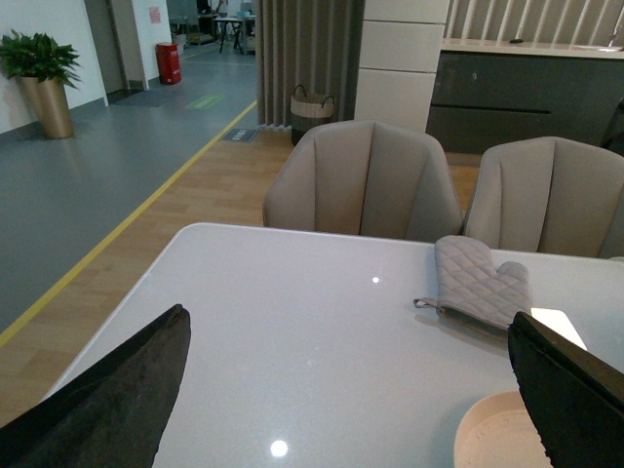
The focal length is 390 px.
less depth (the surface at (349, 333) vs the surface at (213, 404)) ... The surface at (213, 404)
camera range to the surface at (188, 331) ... 10.0 cm
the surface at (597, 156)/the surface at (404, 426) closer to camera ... The surface at (404, 426)
